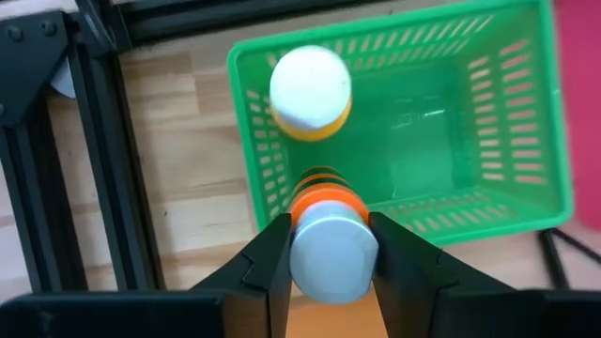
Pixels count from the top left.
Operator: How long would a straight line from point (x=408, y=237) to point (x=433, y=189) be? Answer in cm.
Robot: 13.0 cm
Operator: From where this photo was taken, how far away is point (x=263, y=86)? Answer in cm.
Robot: Estimated at 16.7 cm.
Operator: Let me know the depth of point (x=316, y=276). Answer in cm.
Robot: Approximately 8.8 cm.
